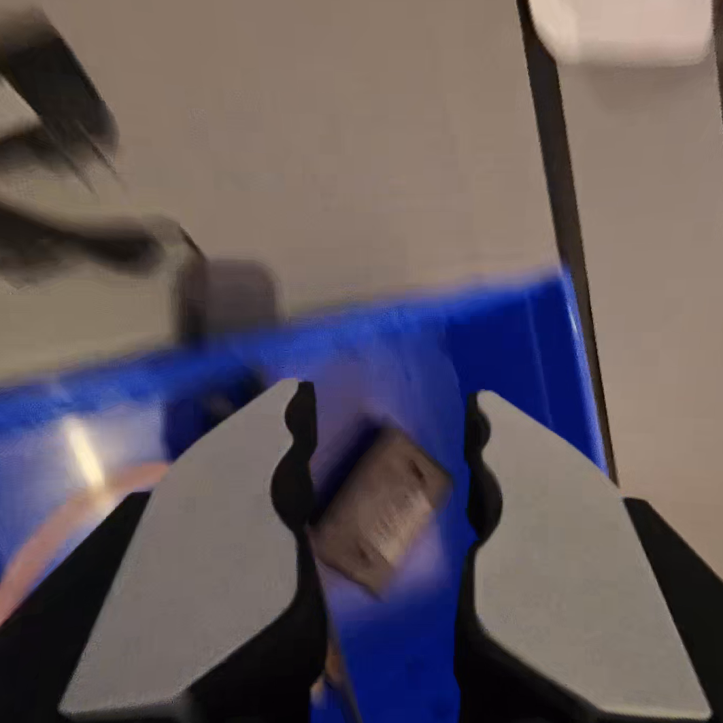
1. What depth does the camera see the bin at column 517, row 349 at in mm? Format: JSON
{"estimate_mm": 288}
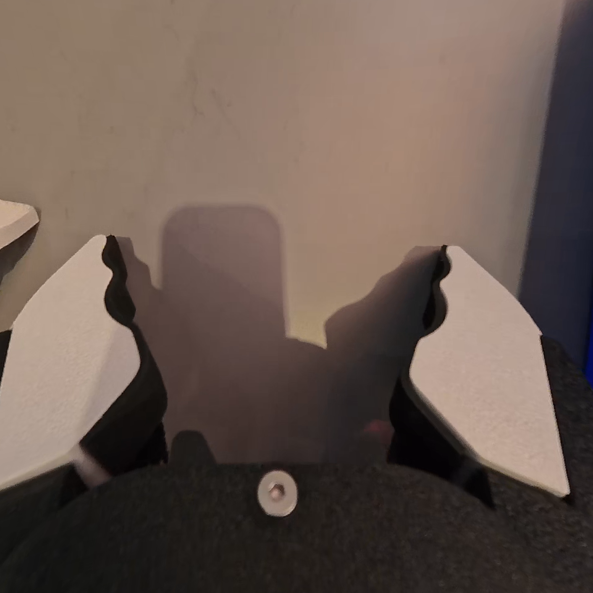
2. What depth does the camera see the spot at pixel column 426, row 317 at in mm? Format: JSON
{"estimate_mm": 112}
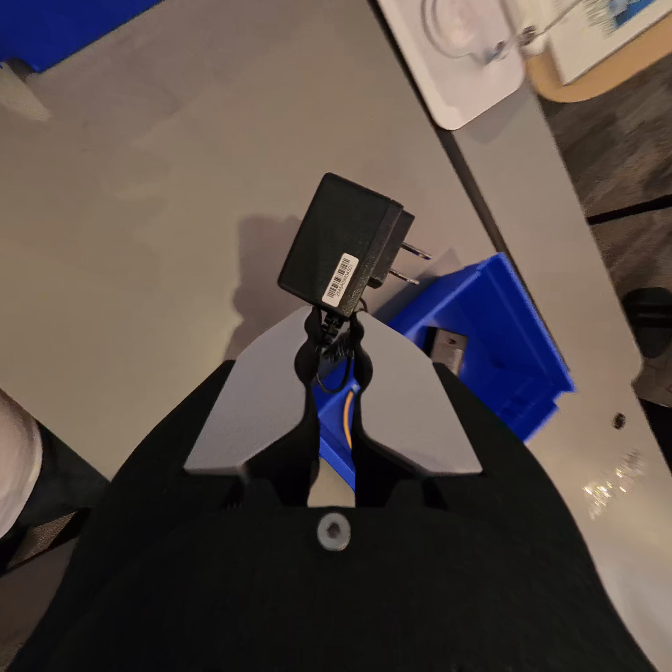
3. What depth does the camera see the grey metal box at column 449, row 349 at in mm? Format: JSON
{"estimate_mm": 390}
